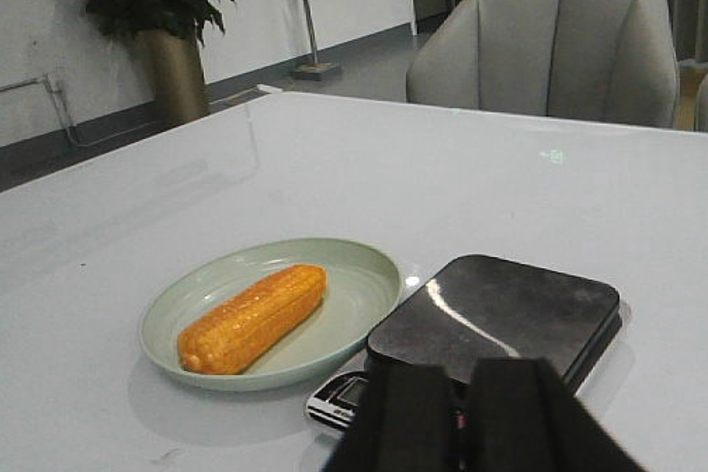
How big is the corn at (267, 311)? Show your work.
Real span ≈ 12.9 cm
Edges: (187, 368), (325, 272)
Apparent span = √((325 − 187)² + (368 − 272)²) = 168 px
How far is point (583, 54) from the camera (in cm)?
119.9
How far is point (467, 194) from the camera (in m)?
0.755
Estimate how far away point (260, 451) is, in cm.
42.4
